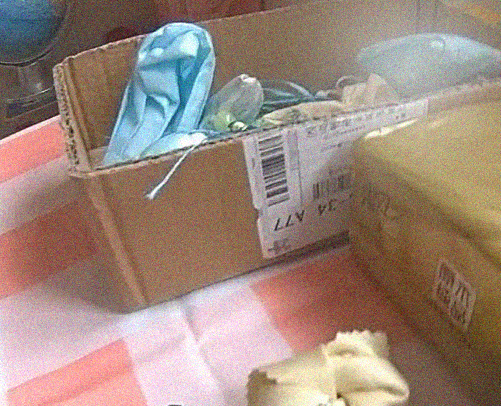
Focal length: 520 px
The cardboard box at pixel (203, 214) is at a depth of 7 inches.
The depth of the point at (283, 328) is 7 inches.
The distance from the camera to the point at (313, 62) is 12 inches.
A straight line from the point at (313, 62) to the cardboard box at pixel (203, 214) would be 6 inches long.
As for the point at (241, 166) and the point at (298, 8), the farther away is the point at (298, 8).
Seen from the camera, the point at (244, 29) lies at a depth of 11 inches.
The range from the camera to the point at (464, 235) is 5 inches.
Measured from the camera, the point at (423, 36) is 9 inches away.
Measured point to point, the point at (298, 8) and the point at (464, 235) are 8 inches apart.
